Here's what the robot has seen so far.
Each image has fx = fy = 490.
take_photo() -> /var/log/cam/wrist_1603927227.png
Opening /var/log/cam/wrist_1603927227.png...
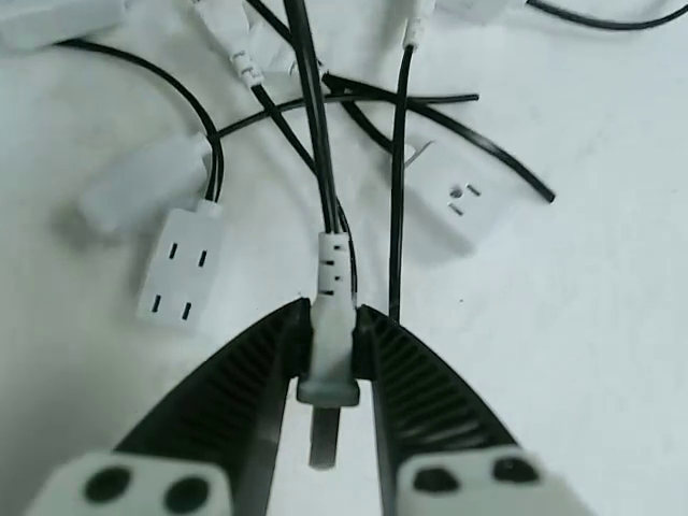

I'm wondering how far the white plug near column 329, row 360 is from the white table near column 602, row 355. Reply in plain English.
Estimated: 16.2 cm.
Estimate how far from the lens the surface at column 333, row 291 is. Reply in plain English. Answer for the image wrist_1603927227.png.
Estimated at 12.9 cm.
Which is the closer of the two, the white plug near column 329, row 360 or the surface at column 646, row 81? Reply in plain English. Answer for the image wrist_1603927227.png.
That's the white plug near column 329, row 360.
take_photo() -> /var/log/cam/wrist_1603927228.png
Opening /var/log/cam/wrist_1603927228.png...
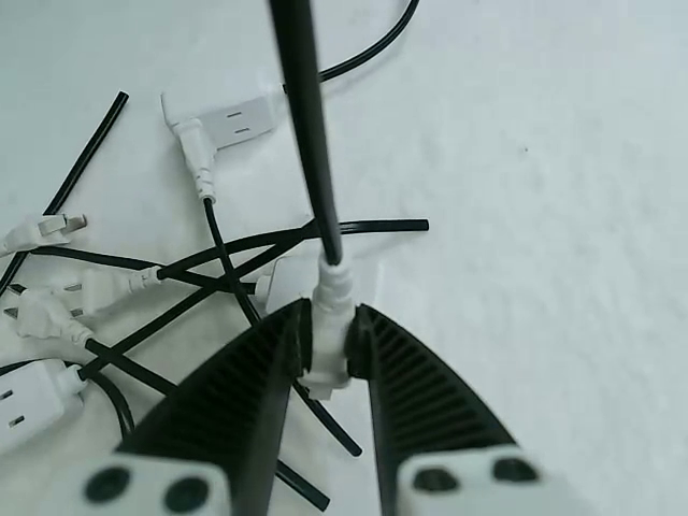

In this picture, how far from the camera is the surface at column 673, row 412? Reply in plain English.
Approximately 17.4 cm.
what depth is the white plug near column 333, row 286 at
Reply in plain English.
Approximately 12.4 cm.
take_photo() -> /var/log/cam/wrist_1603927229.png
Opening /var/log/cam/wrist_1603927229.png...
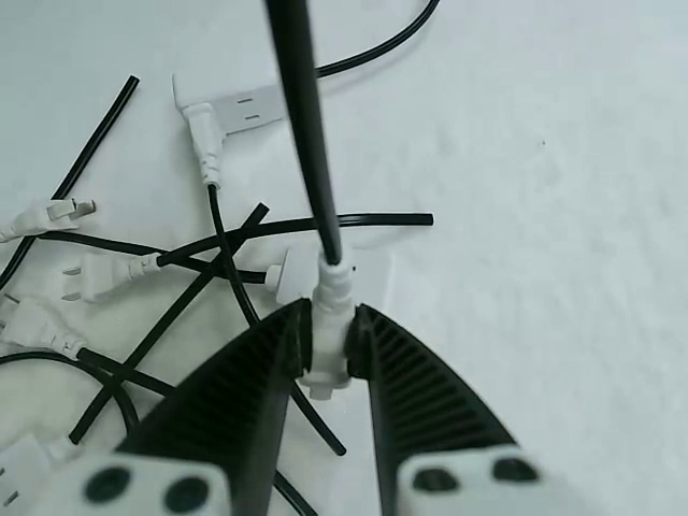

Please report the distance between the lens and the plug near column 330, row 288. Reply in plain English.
12.4 cm.
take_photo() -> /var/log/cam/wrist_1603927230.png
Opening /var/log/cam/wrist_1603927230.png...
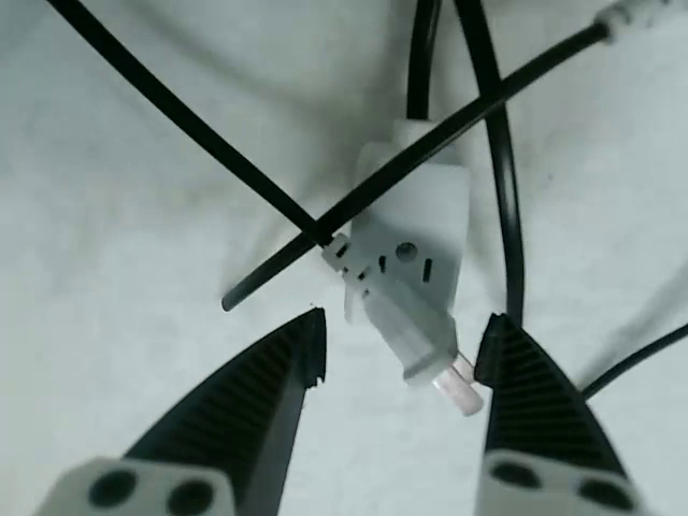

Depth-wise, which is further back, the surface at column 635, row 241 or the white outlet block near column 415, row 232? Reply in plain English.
The more distant is the surface at column 635, row 241.
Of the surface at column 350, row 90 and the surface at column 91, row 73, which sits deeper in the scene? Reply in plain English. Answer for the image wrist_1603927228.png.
That's the surface at column 91, row 73.
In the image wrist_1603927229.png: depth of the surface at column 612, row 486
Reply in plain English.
About 16.9 cm.
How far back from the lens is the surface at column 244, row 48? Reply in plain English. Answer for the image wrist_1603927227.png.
Approximately 22.1 cm.
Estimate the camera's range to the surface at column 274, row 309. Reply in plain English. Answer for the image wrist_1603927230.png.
It's about 16.3 cm away.
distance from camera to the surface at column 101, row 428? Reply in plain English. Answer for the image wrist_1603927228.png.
That's 21.6 cm.
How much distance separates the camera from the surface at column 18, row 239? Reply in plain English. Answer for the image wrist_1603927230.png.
I'd say 15.0 cm.
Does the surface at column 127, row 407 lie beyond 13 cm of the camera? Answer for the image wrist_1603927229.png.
yes
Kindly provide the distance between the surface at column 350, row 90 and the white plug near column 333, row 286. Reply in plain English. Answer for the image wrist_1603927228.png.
Roughly 15.1 cm.
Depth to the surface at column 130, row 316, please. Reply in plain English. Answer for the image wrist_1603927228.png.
Roughly 23.1 cm.
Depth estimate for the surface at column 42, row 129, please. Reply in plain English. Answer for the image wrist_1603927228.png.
The camera is 28.1 cm from the surface at column 42, row 129.
